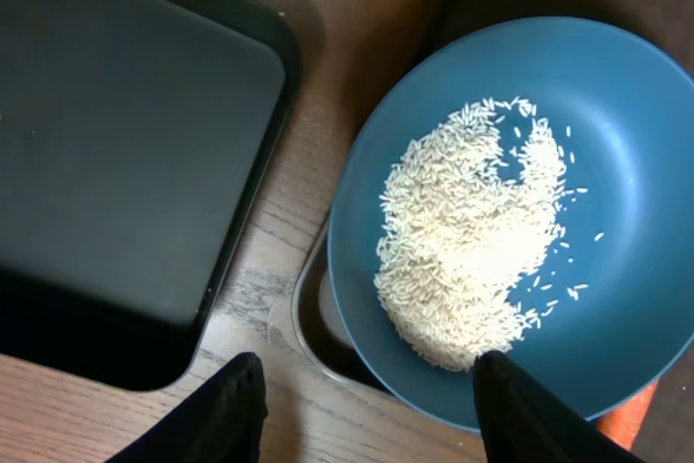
**Question:** If a left-to-right scan line sweeps across the photo, does it pass the gripper before or after the rice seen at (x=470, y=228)?
**Answer:** Before.

**Question:** Would lifting the rice straight up in the picture leave it on the right side of the image?
**Answer:** Yes.

